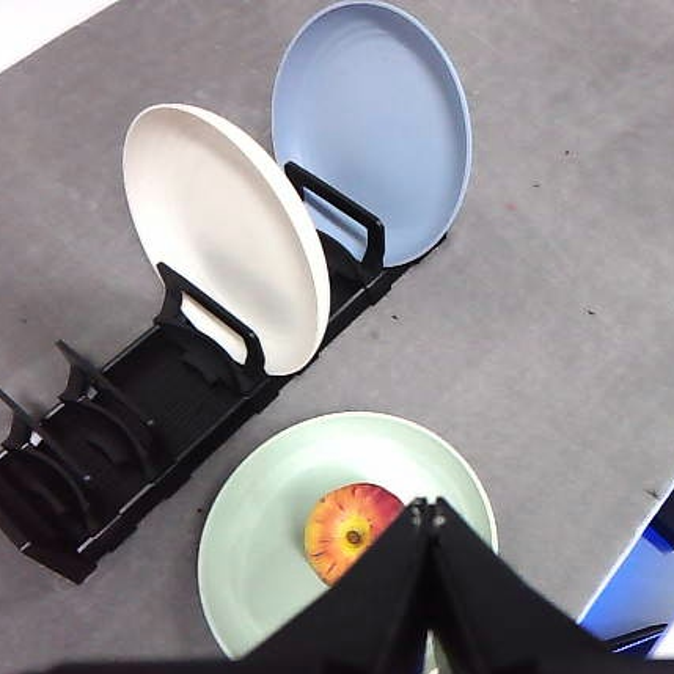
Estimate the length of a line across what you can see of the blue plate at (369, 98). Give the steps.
True size ≈ 18.9 cm
Edges: (293, 38), (462, 199)
Size in the image = √((462 − 293)² + (199 − 38)²) = 233 px
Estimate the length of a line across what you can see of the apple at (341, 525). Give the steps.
True size ≈ 6.1 cm
Edges: (308, 560), (379, 486)
Size in the image = √((379 − 308)² + (560 − 486)²) = 103 px
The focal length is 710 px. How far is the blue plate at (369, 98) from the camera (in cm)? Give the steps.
Depth = focal length × true size ÷ size in the image = 710 × 18.9 ÷ 233 = 57.6 cm
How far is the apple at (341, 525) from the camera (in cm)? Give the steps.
Depth = focal length × true size ÷ size in the image = 710 × 6.1 ÷ 103 = 42.0 cm
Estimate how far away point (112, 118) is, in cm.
71.0
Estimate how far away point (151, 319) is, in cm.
59.7
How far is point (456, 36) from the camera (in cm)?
76.5
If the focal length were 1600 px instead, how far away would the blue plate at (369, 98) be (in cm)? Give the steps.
Depth = focal length × true size ÷ size in the image = 1600 × 18.9 ÷ 233 = 129.8 cm
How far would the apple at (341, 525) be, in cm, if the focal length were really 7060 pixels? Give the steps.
Depth = focal length × true size ÷ size in the image = 7060 × 6.1 ÷ 103 = 418.1 cm
